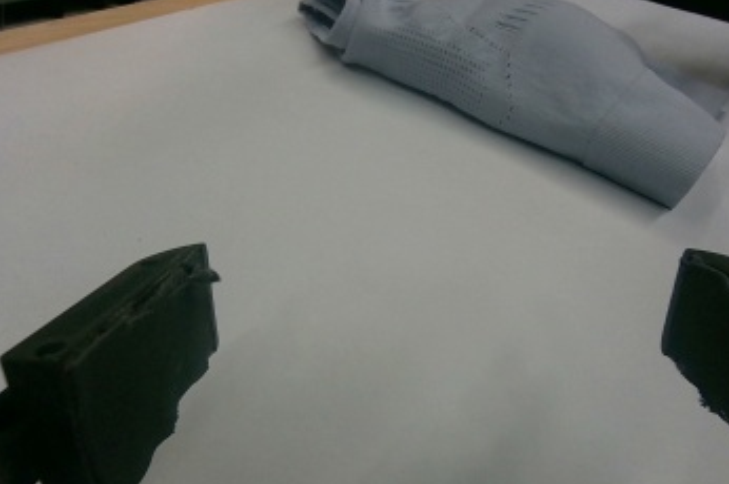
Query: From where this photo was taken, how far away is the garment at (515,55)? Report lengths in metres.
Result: 0.271
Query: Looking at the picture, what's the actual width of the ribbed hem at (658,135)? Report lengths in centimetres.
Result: 5.5
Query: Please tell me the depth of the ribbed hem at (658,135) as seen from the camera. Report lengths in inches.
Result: 9.3
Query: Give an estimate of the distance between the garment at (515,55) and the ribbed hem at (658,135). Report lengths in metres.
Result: 0.093
